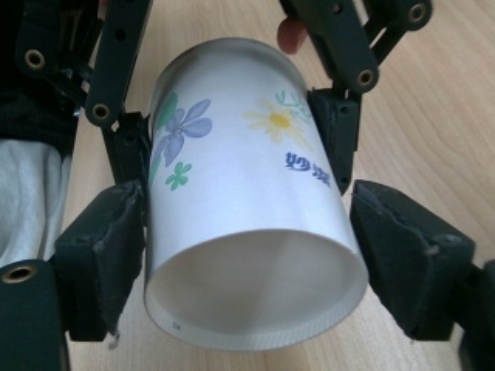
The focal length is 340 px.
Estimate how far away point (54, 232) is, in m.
0.223
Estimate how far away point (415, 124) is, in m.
0.222
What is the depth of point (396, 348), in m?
0.155
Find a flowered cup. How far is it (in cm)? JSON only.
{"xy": [257, 274], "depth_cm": 6.8}
